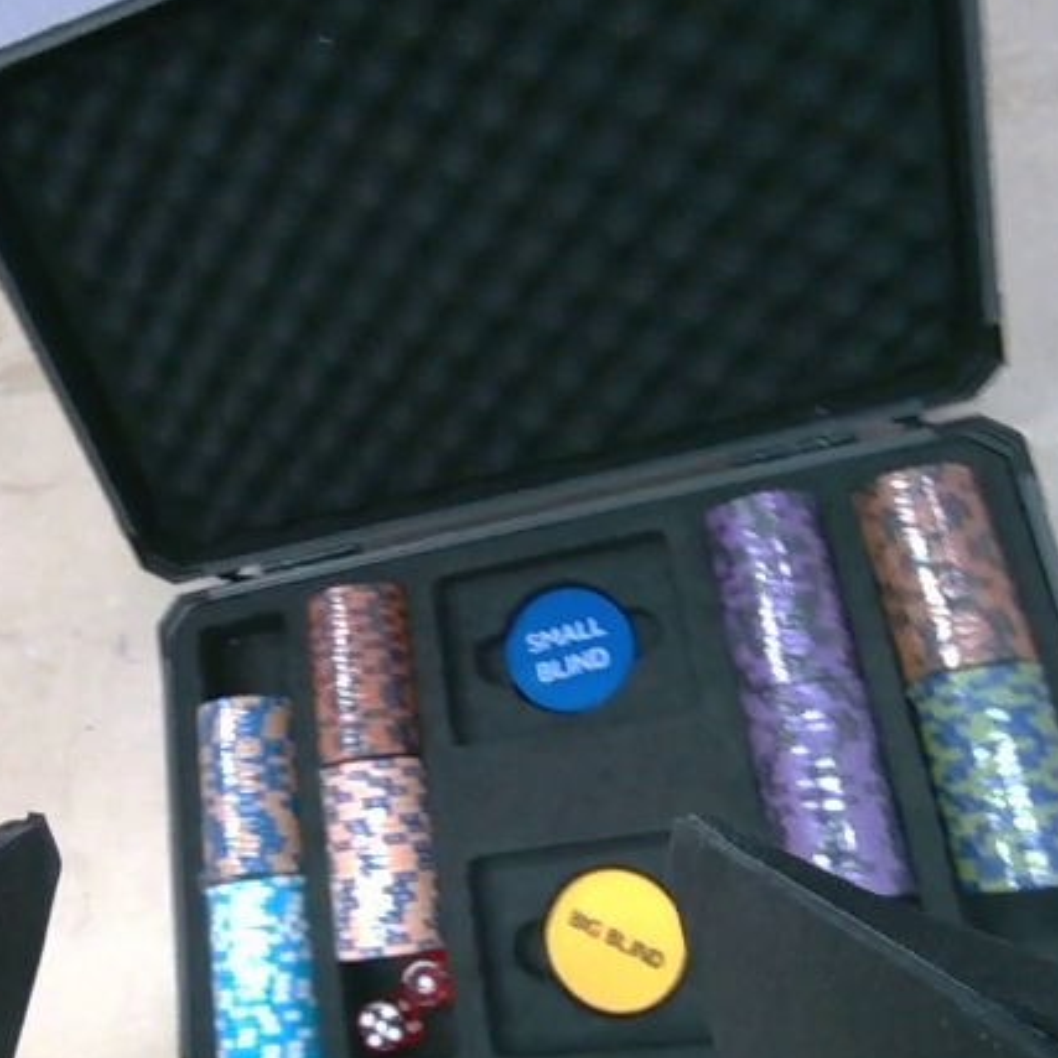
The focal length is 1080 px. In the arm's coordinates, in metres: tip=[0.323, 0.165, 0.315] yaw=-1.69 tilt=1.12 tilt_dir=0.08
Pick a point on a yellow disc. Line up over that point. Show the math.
Yellow disc: at (610, 932)
Where the gripper would land: (658, 910)
Error right in the picture ≈ -0.013 m
Error up in the picture ≈ -0.008 m
Picture right, in the arm's axes = (cos(yaw), sin(yaw)) = (cos(-1.69), sin(-1.69)) = (-0.119, -0.993)
Picture up, in the arm's axes = (-sin(yaw), cos(yaw)) = (0.993, -0.119)
Move = error right * picture right + error up * picture up = -0.013 * (-0.119, -0.993) + (-0.008) * (0.993, -0.119) = (-0.006, 0.014) m
Goal = tip + move = (0.323, 0.165) + (-0.006, 0.014) = (0.317, 0.179) m
Length of the move = sqrt((-0.006)^2 + 0.014^2) = 0.015 m
Already lined up (within 0.02 m)? 0.015 < 0.02, so yes
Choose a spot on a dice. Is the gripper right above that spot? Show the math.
Dice: at (392, 1027)
Where the gripper would land: (658, 910)
Error right in the picture ≈ -0.091 m
Error up in the picture ≈ -0.039 m
Picture right, in the arm's axes = (cos(yaw), sin(yaw)) = (cos(-1.69), sin(-1.69)) = (-0.119, -0.993)
Picture up, in the arm's axes = (-sin(yaw), cos(yaw)) = (0.993, -0.119)
Move = error right * picture right + error up * picture up = -0.091 * (-0.119, -0.993) + (-0.039) * (0.993, -0.119) = (-0.028, 0.095) m
Goal = tip + move = (0.323, 0.165) + (-0.028, 0.095) = (0.295, 0.260) m
Length of the move = sqrt((-0.028)^2 + 0.095^2) = 0.099 m
Lined up (within 0.02 m)? 0.099 >= 0.02, so no
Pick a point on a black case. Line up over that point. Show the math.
Black case: at (494, 246)
Where the gripper would land: (658, 910)
Error right in the picture ≈ -0.021 m
Error up in the picture ≈ 0.223 m
Picture right, in the arm's axes = (cos(yaw), sin(yaw)) = (cos(-1.69), sin(-1.69)) = (-0.119, -0.993)
Picture up, in the arm's axes = (-sin(yaw), cos(yaw)) = (0.993, -0.119)
Move = error right * picture right + error up * picture up = -0.021 * (-0.119, -0.993) + 0.223 * (0.993, -0.119) = (0.224, -0.006) m
Goal = tip + move = (0.323, 0.165) + (0.224, -0.006) = (0.547, 0.159) m
Length of the move = sqrt(0.224^2 + (-0.006)^2) = 0.224 m
Already lined up (within 0.02 m)? 0.224 >= 0.02, so no
